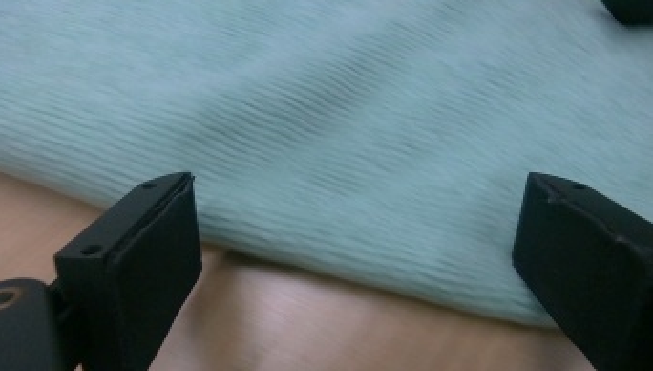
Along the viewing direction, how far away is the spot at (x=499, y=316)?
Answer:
About 9.1 cm.
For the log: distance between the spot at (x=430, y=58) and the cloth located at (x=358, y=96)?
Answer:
About 3.2 cm.
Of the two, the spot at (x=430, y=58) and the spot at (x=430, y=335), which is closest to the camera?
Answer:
The spot at (x=430, y=335).
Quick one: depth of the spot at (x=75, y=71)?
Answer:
About 13.0 cm.
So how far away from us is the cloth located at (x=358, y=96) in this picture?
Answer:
About 12.9 cm.
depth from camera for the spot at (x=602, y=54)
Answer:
About 14.4 cm.
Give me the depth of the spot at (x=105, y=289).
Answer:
About 6.4 cm.
